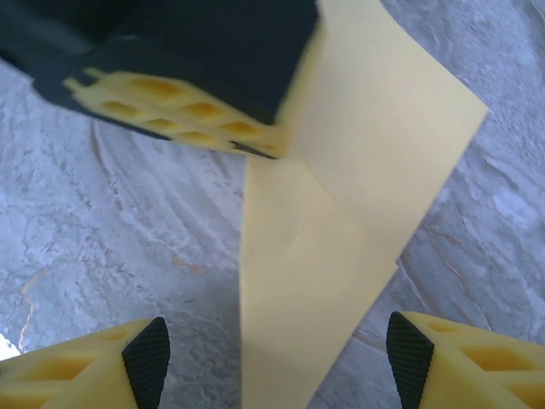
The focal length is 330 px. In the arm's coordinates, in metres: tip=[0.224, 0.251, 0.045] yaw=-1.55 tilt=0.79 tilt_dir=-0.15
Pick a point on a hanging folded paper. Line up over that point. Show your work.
Hanging folded paper: at (315, 281)
Spot straight below the gripper: (263, 328)
Error right in the picture ≈ 0.021 m
Error up in the picture ≈ 0.018 m
Picture right, in the arm's axes = (cos(yaw), sin(yaw)) = (cos(-1.55), sin(-1.55)) = (0.021, -1.000)
Picture up, in the arm's axes = (-sin(yaw), cos(yaw)) = (1.000, 0.021)
Move = error right * picture right + error up * picture up = 0.021 * (0.021, -1.000) + 0.018 * (1.000, 0.021) = (0.018, -0.021) m
New position = tip + move = (0.224, 0.251) + (0.018, -0.021) = (0.242, 0.230) m
Length of the move = sqrt(0.018^2 + (-0.021)^2) = 0.028 m
Lined up before moving (within 0.02 m)? 0.028 >= 0.02, so no
